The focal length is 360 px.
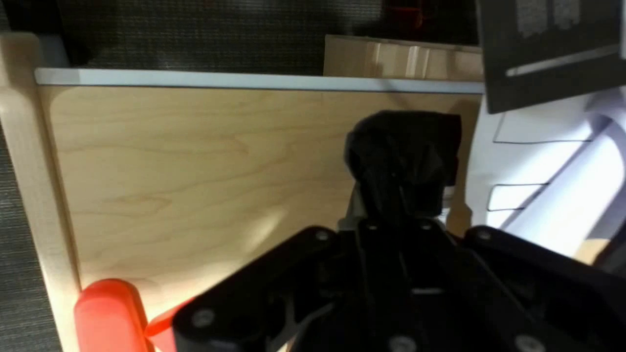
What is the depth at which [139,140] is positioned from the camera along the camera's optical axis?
8.60 inches

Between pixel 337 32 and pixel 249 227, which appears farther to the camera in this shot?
pixel 337 32

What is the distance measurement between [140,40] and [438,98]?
767mm

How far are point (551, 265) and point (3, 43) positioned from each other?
242mm

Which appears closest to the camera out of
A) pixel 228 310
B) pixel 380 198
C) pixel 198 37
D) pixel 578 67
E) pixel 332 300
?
pixel 228 310

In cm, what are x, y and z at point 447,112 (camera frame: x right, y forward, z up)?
(9.7, 26.2, 4.7)

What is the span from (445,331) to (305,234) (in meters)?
0.053

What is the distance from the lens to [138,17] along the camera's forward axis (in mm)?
784

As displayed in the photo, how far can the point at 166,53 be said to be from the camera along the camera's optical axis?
82.5 cm

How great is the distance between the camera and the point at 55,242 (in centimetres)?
22.6

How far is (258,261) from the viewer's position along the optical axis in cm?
10.7

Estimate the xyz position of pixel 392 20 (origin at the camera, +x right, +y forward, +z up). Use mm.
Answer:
(199, 926, 403)

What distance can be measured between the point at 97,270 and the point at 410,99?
244mm

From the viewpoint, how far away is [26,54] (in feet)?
0.609

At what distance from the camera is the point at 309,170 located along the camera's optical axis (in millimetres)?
252

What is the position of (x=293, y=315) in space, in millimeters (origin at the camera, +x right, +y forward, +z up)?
(-7, 113, -44)

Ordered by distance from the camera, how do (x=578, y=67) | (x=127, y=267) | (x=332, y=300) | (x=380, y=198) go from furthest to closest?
(x=127, y=267)
(x=578, y=67)
(x=380, y=198)
(x=332, y=300)

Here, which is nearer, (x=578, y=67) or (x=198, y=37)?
(x=578, y=67)

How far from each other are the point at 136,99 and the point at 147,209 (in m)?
0.071

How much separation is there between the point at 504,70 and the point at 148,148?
20.1 cm

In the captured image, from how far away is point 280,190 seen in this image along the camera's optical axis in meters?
0.253

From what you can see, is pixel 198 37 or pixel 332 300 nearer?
pixel 332 300

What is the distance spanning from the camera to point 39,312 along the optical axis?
3.249 feet
